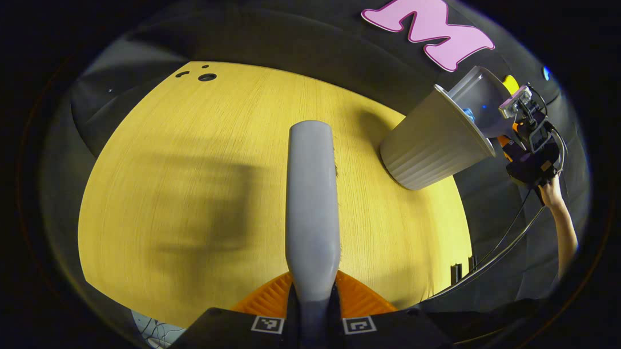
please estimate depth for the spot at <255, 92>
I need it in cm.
roughly 41.6 centimetres

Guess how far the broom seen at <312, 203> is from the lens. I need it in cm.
roughly 11.0 centimetres

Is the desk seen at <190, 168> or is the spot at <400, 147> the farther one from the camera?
the spot at <400, 147>

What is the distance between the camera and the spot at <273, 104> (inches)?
roughly 16.3 inches

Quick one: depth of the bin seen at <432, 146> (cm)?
roughly 31.2 centimetres

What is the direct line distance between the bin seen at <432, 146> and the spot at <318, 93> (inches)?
roughly 14.4 inches

